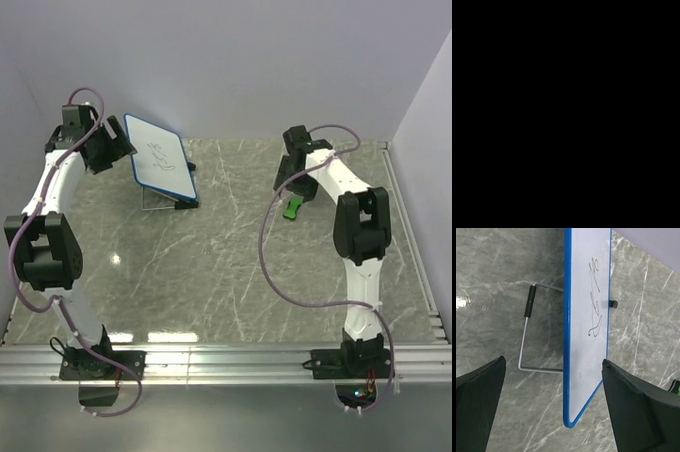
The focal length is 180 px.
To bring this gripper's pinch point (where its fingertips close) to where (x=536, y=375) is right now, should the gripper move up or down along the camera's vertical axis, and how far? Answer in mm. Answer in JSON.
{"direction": "down", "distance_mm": 47}

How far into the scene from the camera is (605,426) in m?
0.43

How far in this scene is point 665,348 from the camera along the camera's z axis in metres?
0.50

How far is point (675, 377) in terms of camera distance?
53.9cm

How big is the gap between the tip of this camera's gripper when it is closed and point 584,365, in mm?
80

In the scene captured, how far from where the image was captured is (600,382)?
1.064ft

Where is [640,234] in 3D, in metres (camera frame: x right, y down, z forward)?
(0.144, -0.210, 0.367)

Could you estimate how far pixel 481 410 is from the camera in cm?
10.2

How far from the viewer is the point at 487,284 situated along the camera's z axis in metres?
0.27

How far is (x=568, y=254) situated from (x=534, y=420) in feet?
0.98

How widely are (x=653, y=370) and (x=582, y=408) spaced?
0.33 metres

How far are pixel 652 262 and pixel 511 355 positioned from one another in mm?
378

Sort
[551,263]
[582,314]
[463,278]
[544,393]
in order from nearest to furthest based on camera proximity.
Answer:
1. [582,314]
2. [463,278]
3. [551,263]
4. [544,393]

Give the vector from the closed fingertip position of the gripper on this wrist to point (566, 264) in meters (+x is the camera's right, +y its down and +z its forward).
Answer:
(0.010, -0.086, 0.015)

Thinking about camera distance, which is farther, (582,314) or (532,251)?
(532,251)

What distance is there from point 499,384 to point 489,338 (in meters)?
0.17

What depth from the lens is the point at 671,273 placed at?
0.47m

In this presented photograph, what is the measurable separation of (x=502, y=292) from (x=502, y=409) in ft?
0.65

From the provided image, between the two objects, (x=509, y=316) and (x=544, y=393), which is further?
(x=544, y=393)

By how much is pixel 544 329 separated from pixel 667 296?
0.34 metres

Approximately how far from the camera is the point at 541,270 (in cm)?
30.8

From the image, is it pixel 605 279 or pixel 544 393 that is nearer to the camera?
pixel 605 279

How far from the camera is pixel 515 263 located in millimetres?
287

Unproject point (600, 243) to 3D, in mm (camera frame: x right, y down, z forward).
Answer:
(49, -143, 272)

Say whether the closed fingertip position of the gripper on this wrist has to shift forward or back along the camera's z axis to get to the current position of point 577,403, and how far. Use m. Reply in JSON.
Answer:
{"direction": "forward", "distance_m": 0.057}

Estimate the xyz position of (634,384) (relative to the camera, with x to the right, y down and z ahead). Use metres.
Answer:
(0.033, 0.022, 0.093)

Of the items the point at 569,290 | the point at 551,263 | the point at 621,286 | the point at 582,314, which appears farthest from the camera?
the point at 621,286
